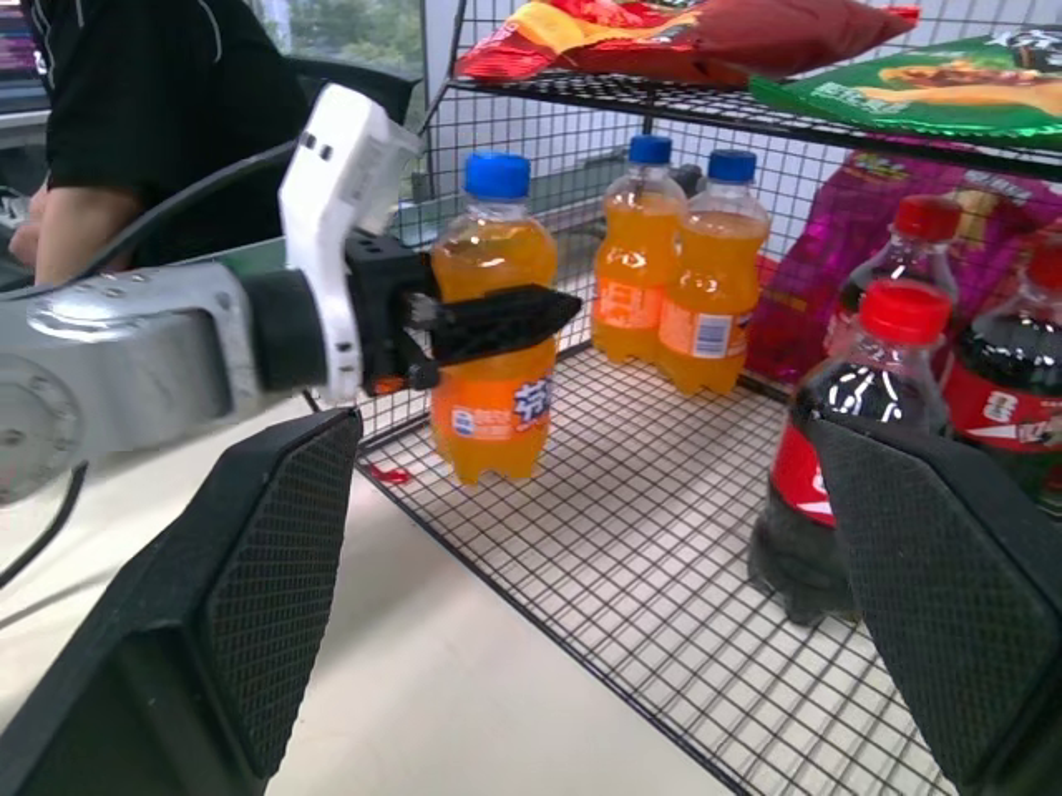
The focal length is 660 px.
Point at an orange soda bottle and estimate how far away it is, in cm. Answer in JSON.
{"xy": [636, 266], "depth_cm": 45.5}
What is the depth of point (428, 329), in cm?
26.1
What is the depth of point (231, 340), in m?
0.22
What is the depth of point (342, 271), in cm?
23.7
